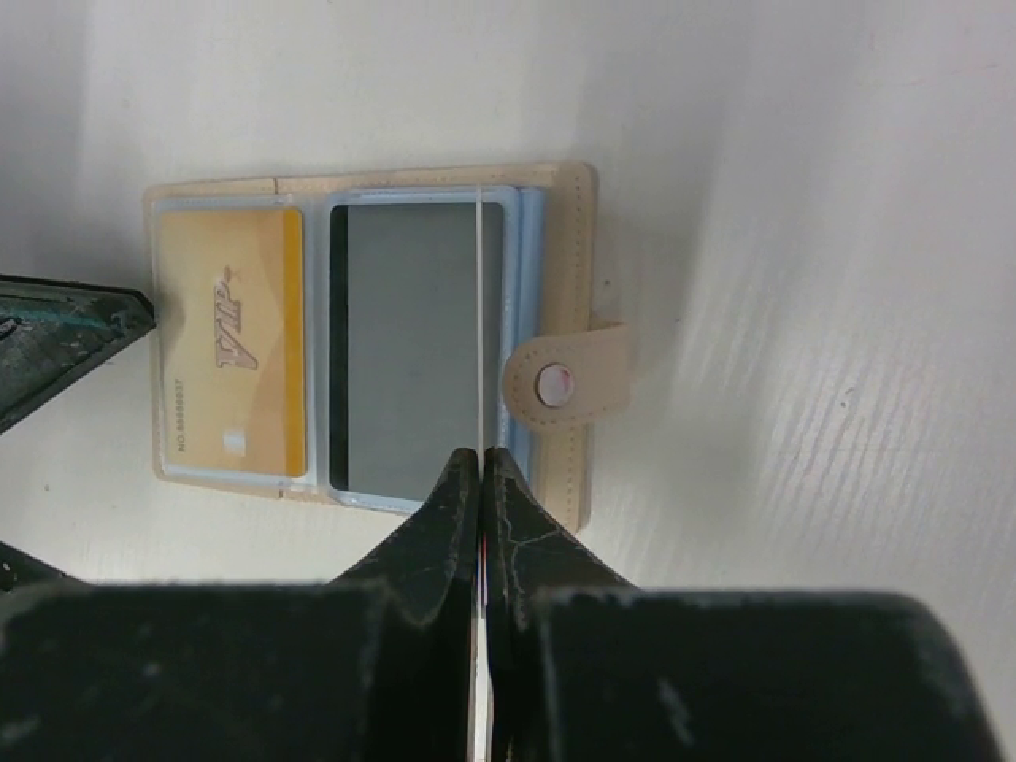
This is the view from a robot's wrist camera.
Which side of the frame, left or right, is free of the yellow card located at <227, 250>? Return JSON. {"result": "right"}
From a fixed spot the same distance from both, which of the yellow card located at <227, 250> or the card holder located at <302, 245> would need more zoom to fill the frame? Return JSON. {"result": "the yellow card"}
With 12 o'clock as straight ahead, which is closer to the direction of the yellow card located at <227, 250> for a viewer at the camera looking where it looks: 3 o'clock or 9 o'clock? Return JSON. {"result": "9 o'clock"}
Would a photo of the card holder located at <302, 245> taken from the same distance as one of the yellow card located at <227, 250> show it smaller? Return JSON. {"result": "no"}
